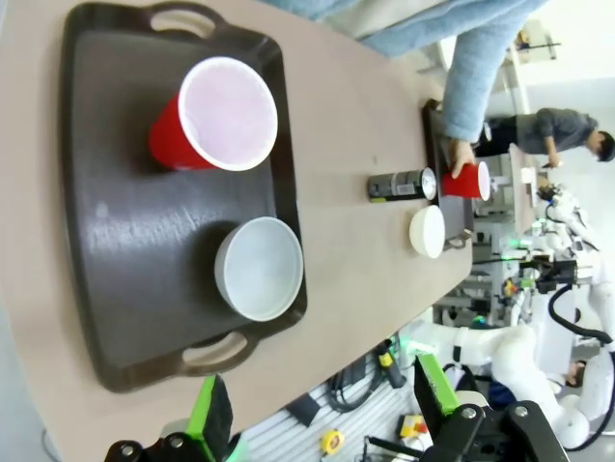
Which has the larger depth value, point (247,356) or point (464,115)? Reply in plain English.
=> It would be point (464,115).
quick check: point (472,347) or point (219,283) closer to cam? Reply in plain English.
=> Pretty sure it's point (219,283).
What's the distance from my viewpoint to point (387,125)? Roughly is fine. Reply in plain English.
=> 0.72 m, roughly.
i need the depth for point (353,27)
Roughly is fine. Reply in plain English.
=> It's 0.60 m away.
